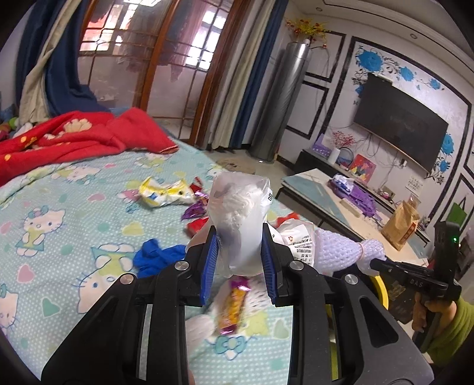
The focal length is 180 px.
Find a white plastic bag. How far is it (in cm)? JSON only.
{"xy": [239, 197], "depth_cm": 10.5}
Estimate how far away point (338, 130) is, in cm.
205.0
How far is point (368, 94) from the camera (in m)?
1.606
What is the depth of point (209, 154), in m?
2.211
